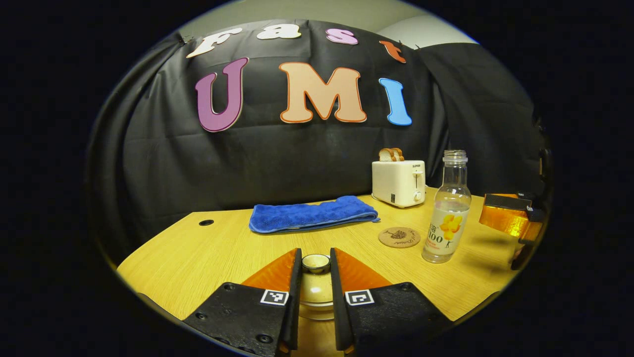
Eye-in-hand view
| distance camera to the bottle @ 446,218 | 15.6 cm |
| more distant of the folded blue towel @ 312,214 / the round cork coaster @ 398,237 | The folded blue towel |
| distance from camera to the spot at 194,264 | 19.5 cm |
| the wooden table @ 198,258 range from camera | 22.0 cm |
